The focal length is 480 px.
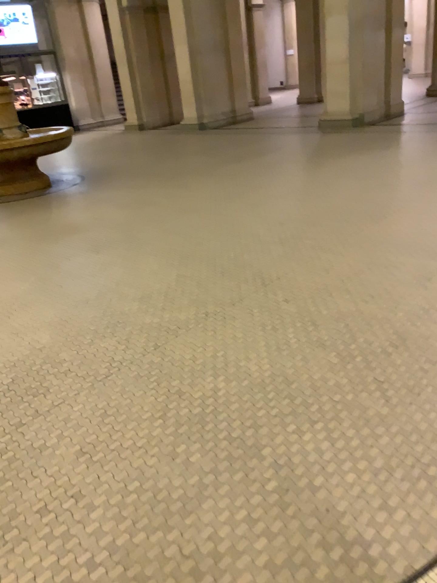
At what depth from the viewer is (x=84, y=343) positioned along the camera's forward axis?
2766 millimetres

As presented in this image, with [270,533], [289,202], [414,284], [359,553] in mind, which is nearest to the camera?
[359,553]

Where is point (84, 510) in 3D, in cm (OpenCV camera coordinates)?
(-47, 79, 168)

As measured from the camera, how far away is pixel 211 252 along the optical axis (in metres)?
3.92

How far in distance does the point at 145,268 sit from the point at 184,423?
75.5 inches

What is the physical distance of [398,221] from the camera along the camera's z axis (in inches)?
161

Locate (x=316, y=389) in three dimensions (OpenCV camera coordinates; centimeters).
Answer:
(44, 47, 214)

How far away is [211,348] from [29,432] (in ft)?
3.17

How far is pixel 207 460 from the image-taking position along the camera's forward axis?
1.83 meters

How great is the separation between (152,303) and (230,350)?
0.84 m

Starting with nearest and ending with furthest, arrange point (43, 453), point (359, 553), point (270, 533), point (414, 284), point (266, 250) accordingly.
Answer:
point (359, 553) → point (270, 533) → point (43, 453) → point (414, 284) → point (266, 250)

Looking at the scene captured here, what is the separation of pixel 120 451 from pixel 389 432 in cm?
106

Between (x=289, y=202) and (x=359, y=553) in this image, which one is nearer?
(x=359, y=553)

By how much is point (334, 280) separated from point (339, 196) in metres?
2.09

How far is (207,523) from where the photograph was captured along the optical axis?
157cm

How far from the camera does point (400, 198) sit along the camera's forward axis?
4676mm

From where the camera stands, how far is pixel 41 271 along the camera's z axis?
13.1 ft

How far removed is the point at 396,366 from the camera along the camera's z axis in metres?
2.21

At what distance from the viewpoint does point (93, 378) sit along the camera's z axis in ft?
7.98

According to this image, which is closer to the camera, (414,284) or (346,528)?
(346,528)

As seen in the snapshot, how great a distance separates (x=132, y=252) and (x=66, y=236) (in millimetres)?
1048

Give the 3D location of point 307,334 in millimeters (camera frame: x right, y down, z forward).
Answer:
(482, 266, 2574)
